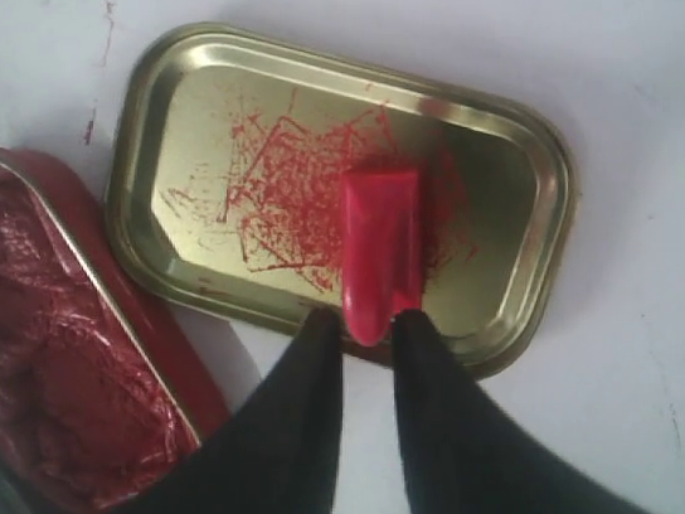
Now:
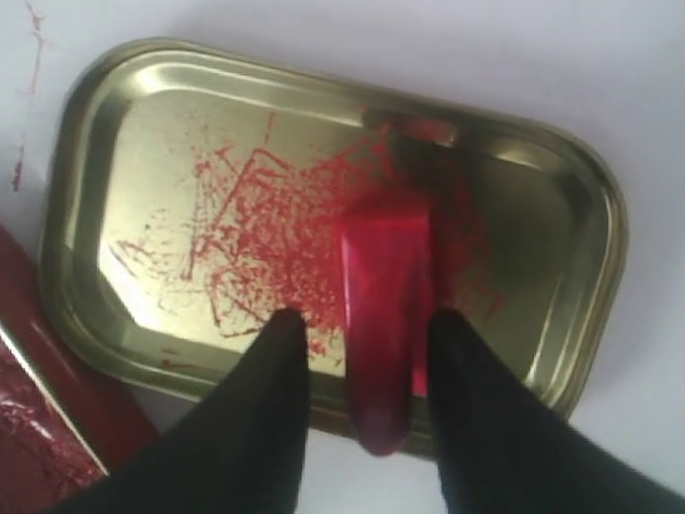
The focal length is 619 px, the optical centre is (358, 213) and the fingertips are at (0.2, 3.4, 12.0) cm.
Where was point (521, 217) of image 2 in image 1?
[495, 179]
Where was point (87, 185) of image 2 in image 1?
[145, 142]
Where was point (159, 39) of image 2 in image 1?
[207, 24]
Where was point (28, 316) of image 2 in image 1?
[97, 248]
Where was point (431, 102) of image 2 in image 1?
[423, 82]
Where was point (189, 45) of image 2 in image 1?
[231, 29]
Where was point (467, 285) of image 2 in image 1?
[450, 235]
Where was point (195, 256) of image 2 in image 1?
[229, 203]
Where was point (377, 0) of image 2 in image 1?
out of view
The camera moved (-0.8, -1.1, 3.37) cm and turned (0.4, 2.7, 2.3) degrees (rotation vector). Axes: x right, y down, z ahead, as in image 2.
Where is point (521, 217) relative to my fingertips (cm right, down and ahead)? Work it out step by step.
Same point in image 1: (495, 179)
Lens distortion: small
Without the rotation = (495, 179) rotated by (-0.4, -2.7, -2.3) degrees = (463, 179)
Parallax in x = 463 - 521 = -58 px
Pixels from centre = 463 - 358 = 105 px
Depth = (focal length * move right - pixels from centre * move ahead) / parallax = (619 * (-0.8) - 105 * 3.37) / (-58) = (-495.2 - 353.85) / (-58) = -849.05 / (-58) = 14.6 cm
Right of the camera = (x - centre x) * depth / focal length = (521 - 358) * 14.6 / 619 = 3.8 cm
Down from the camera = (y - centre y) * depth / focal length = (217 - 213) * 14.6 / 619 = 0.1 cm
Offset = (right, down, depth) - fingertips = (3.8, 0.1, 14.6) - (0.2, 3.4, 12.0) = (3.6, -3.3, 2.6) cm
Between the fingers? no
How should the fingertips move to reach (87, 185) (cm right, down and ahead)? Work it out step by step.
Same point in image 1: (145, 142)
Lens distortion: small
Without the rotation = (145, 142) rotated by (-0.4, -2.7, -2.3) degrees = (109, 154)
Parallax in y = 154 - 185 = -31 px
Pixels from centre = 154 - 213 = -59 px
Depth = (focal length * move down - pixels from centre * move ahead) / parallax = (619 * (-1.1) - (-59) * 3.37) / (-31) = (-680.9 - (-198.83)) / (-31) = -482.07 / (-31) = 15.6 cm
Right of the camera = (x - centre x) * depth / focal length = (87 - 358) * 15.6 / 619 = -6.8 cm
Down from the camera = (y - centre y) * depth / focal length = (185 - 213) * 15.6 / 619 = -0.7 cm
Offset = (right, down, depth) - fingertips = (-6.8, -0.7, 15.6) - (0.2, 3.4, 12.0) = (-7.0, -4.1, 3.6) cm
Between the fingers? no
